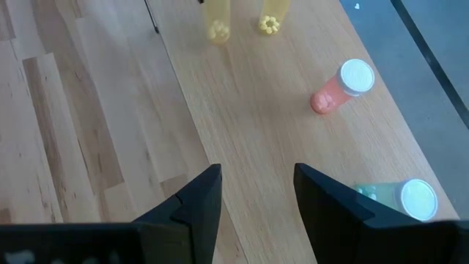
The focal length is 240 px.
Q: Tell me how far the end effector's fingertips are from the green bottle at (399, 197).
A: Approximately 0.110 m.
